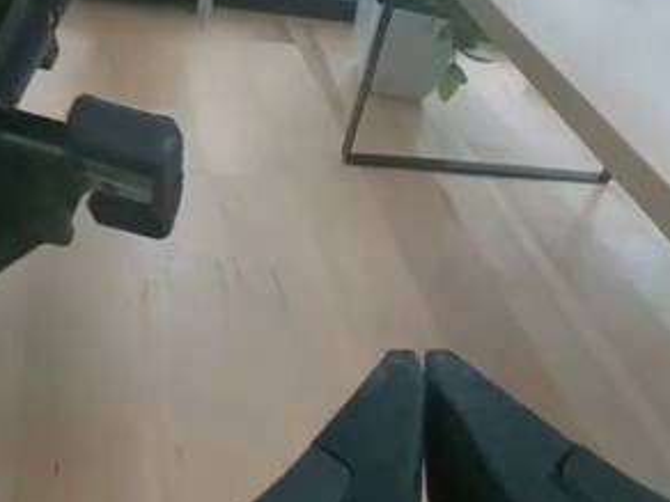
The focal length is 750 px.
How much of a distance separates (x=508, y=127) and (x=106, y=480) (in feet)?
1.32

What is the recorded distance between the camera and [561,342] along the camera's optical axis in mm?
378

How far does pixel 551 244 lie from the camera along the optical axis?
1.473ft

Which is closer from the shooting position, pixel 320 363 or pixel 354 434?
pixel 354 434

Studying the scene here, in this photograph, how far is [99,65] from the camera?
0.49 meters

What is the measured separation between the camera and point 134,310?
0.33 m

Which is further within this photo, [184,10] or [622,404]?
[184,10]

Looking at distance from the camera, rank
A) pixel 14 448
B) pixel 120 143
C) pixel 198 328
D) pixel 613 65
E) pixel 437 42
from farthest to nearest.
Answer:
pixel 437 42, pixel 198 328, pixel 613 65, pixel 14 448, pixel 120 143

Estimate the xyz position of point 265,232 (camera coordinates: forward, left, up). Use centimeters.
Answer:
(39.1, 3.6, 1.0)

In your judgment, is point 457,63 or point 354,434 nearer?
point 354,434

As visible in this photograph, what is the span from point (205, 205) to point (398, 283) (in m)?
0.11

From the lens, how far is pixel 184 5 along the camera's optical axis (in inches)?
23.30

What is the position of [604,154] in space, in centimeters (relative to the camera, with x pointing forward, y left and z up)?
(23.8, -8.7, 3.1)

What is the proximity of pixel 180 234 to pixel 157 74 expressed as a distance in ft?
0.55

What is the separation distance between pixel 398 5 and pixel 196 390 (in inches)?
11.52

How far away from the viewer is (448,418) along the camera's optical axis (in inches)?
3.27

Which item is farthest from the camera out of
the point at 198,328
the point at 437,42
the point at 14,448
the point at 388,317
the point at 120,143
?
the point at 437,42

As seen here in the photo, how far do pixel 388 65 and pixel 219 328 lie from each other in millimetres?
260

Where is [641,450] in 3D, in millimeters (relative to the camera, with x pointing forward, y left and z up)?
(331, -139, -90)

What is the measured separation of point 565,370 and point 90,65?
0.35m

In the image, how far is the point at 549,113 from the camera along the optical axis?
59.4 cm

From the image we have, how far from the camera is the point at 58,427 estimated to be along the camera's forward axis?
10.70 inches

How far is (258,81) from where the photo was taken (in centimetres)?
52.1
